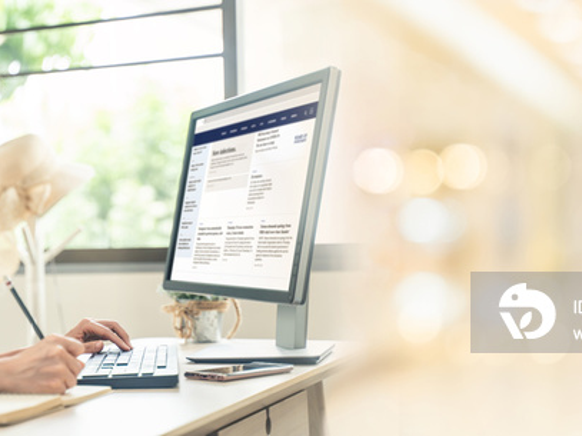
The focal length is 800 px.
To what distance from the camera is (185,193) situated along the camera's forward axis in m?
1.37

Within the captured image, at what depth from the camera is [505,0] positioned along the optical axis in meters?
1.22

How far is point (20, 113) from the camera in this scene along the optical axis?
7.68 feet

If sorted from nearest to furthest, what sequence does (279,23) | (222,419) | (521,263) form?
(222,419) < (521,263) < (279,23)

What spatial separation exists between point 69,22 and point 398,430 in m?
1.48

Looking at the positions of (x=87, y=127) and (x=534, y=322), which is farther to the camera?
(x=87, y=127)

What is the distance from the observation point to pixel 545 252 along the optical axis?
1.17 meters

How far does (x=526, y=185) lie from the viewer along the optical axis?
119 cm

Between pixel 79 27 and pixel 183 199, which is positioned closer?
pixel 183 199

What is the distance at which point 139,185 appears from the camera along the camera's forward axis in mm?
2241

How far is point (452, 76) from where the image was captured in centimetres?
128

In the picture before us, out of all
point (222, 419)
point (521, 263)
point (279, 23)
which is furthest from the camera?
point (279, 23)

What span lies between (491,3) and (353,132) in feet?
2.41

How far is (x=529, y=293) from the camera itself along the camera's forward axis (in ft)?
4.19

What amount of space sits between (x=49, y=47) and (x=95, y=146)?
1.14 ft

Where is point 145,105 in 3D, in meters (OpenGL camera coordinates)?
(-0.41, 0.32, -2.24)

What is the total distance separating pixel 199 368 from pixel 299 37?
112 centimetres

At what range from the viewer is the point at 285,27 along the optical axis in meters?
2.06

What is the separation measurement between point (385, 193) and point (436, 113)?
0.34 meters

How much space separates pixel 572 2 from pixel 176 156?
4.22 ft

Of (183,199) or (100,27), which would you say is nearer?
(183,199)

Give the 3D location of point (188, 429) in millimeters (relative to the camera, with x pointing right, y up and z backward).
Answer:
(-102, -210, -789)

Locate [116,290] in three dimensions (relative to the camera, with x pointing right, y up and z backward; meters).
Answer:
(-0.48, -0.20, -2.15)
